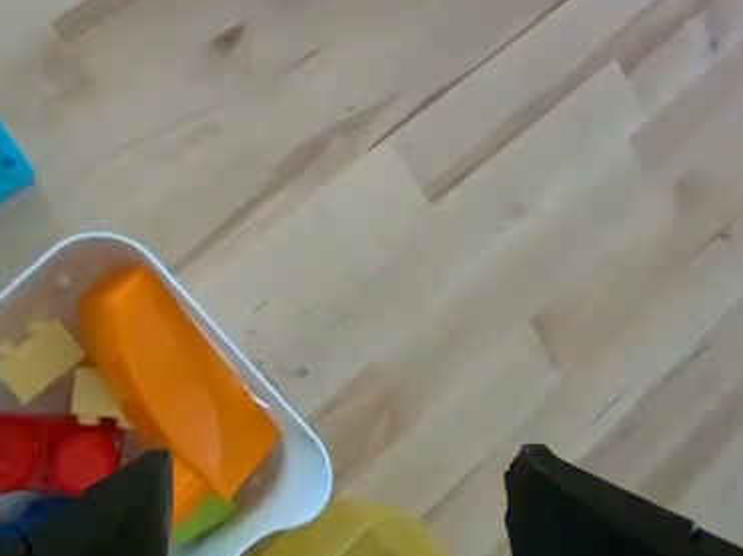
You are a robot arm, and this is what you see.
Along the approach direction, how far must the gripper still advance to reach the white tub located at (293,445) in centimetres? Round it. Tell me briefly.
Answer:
Roughly 14cm ahead of the tips.
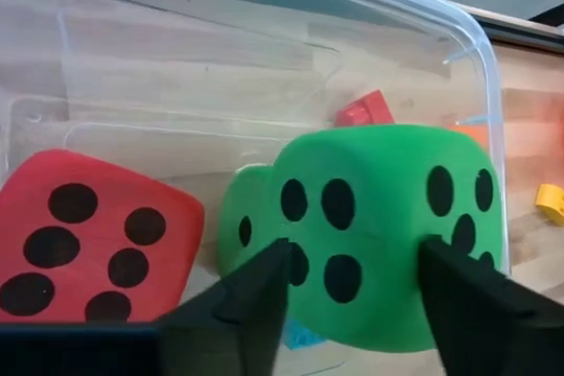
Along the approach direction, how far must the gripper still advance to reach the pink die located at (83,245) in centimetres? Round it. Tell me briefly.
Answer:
Roughly 3cm ahead of the tips.
